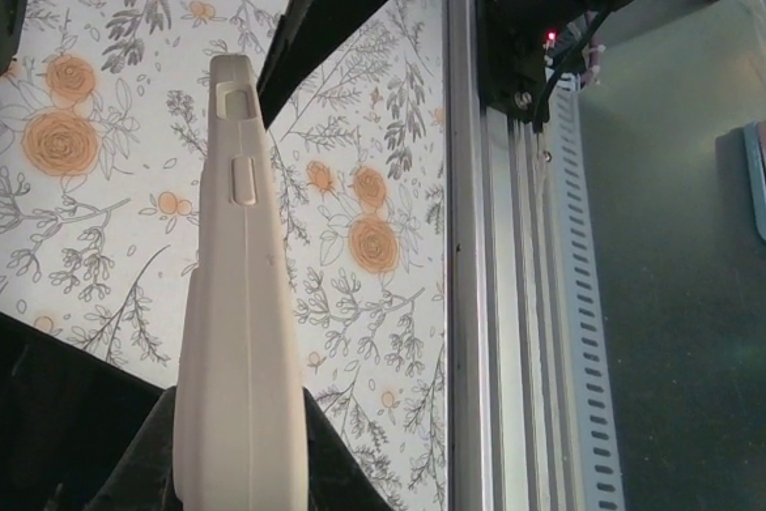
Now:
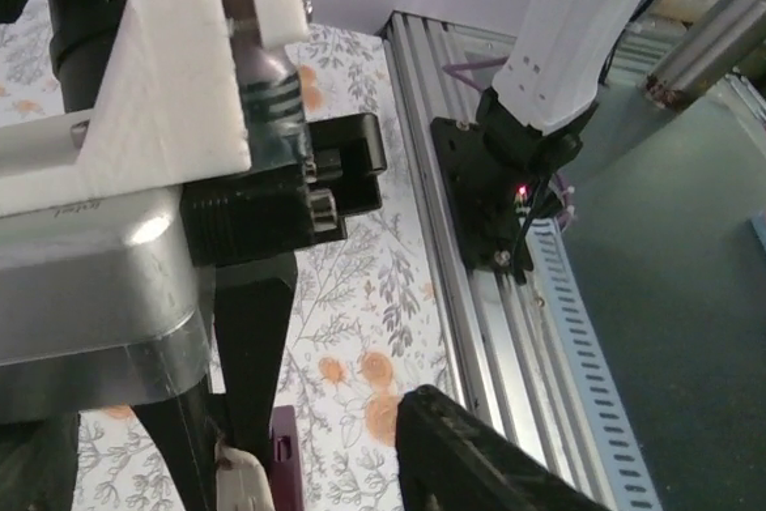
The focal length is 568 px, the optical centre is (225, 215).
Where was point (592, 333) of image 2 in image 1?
[586, 202]
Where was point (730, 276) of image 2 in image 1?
[712, 176]
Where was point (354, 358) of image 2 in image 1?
[347, 170]
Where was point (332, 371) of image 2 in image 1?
[321, 178]
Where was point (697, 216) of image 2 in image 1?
[700, 111]
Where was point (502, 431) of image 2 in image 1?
[484, 278]
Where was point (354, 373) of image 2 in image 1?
[345, 186]
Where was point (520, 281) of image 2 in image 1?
[536, 129]
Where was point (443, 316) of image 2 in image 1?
[447, 148]
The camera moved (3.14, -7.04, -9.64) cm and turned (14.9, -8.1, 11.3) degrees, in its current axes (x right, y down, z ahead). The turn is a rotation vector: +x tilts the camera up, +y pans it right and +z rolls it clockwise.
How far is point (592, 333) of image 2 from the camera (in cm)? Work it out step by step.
Match in image 1: (586, 202)
Lens distortion: small
Corrected for the turn = (586, 202) rotated by (-14.9, 8.1, -11.3) degrees = (720, 269)
Shift in x = 720 - 592 = 128 px
Pixels from centre = 720 - 225 = 495 px
Depth = (focal length * move right - pixels from centre * move ahead) / shift = (568 * 3.14 - 495 * (-9.64)) / 128 = (1783.52 - (-4771.8)) / 128 = 6555.32 / 128 = 51.2 cm
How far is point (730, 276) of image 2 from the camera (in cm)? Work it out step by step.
Match in image 1: (712, 176)
Lens distortion: small
Corrected for the turn = (712, 176) rotated by (-14.9, 8.1, -11.3) degrees = (862, 212)
Shift in x = 862 - 730 = 132 px
Pixels from centre = 862 - 225 = 637 px
Depth = (focal length * move right - pixels from centre * move ahead) / shift = (568 * 3.14 - 637 * (-9.64)) / 132 = (1783.52 - (-6140.68)) / 132 = 7924.2 / 132 = 60.0 cm
